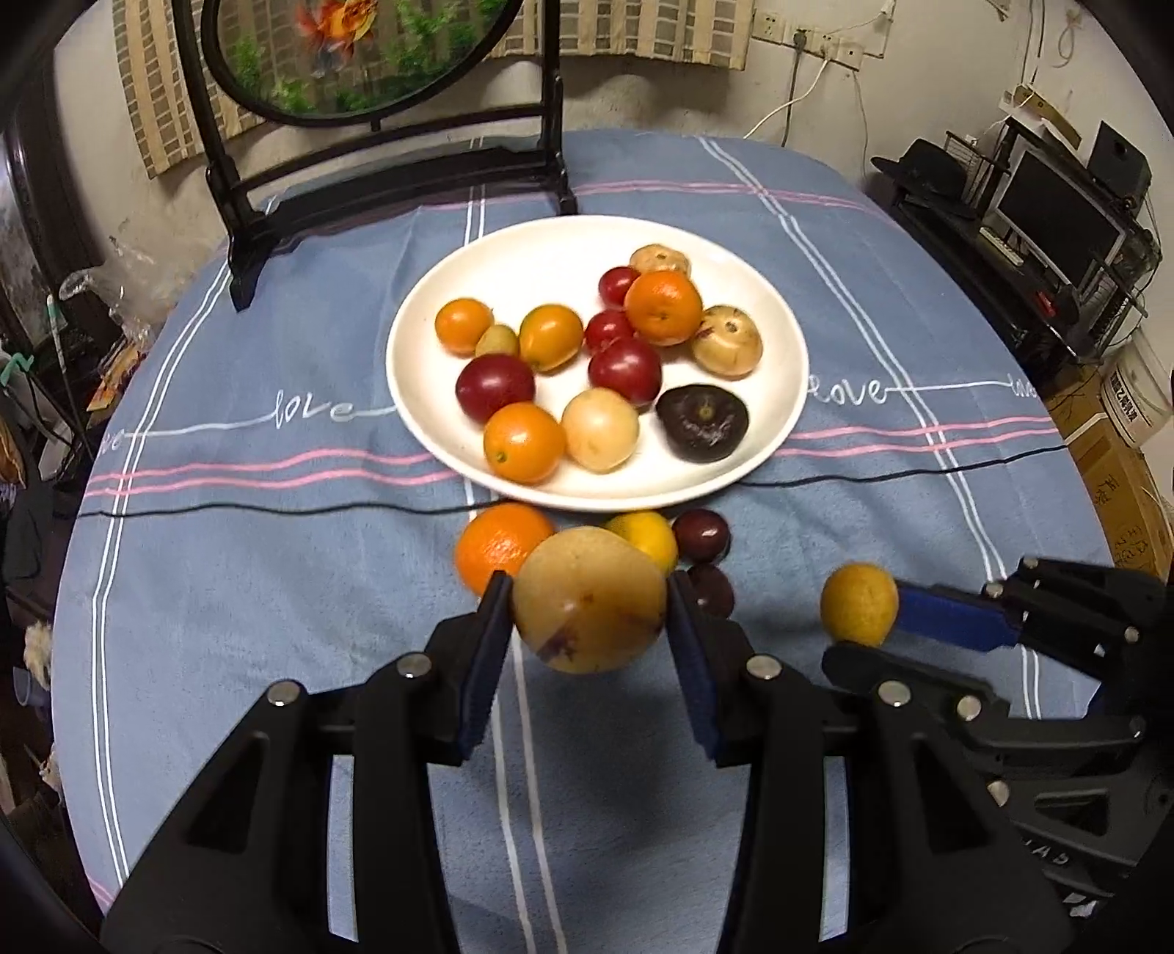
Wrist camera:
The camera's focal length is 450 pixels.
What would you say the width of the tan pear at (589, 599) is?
Maybe 0.039 m.
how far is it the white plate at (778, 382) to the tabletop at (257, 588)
Roughly 0.321 m in a straight line.
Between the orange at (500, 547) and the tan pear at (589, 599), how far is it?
roughly 0.082 m
